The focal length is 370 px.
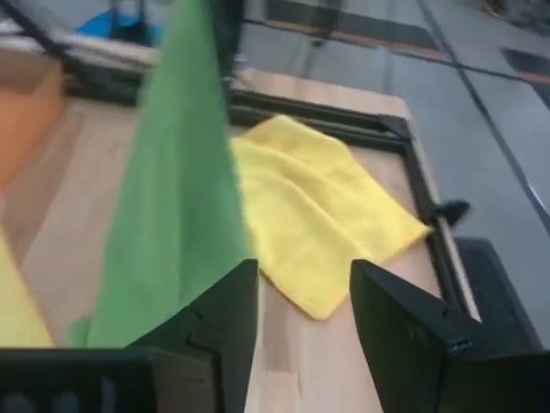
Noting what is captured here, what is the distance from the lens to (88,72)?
53.9cm

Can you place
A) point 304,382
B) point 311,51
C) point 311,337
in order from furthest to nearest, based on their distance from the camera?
point 311,51, point 311,337, point 304,382

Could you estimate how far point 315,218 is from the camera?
489 millimetres

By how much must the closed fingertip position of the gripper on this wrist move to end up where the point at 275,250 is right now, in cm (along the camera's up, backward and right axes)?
(-3.5, -34.9, -0.8)

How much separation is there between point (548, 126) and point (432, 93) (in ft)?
2.781

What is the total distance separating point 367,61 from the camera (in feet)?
8.910

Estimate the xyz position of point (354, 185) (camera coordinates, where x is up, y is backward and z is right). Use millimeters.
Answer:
(31, -557, 118)

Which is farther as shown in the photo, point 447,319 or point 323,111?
point 323,111

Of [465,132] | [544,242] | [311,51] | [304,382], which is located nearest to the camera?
[304,382]

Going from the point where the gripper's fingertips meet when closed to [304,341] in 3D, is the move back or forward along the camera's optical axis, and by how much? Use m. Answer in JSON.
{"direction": "forward", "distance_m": 0.289}

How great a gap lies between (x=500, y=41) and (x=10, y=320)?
4.258m

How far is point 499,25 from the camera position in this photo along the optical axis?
147.83 inches

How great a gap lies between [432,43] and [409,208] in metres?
3.152

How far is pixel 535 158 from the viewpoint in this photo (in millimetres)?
2317

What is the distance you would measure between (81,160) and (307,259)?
32.6 cm

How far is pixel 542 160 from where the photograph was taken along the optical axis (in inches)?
91.42

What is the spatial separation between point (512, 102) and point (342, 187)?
2860mm

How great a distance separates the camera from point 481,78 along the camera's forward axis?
291.7 cm

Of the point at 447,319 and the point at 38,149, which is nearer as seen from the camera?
the point at 447,319

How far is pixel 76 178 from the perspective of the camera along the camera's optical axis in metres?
0.472

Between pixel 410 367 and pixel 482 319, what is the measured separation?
846 millimetres

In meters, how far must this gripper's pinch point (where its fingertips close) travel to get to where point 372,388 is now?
0.332

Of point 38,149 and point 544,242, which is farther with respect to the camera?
point 544,242

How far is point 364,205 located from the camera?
0.535 m

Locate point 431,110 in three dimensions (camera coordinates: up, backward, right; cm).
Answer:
(62.4, -244.2, 102.0)

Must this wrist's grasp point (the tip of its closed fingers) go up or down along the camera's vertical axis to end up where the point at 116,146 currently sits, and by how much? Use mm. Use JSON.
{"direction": "up", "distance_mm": 104}

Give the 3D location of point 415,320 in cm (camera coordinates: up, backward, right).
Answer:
(-2.1, -6.8, 2.6)
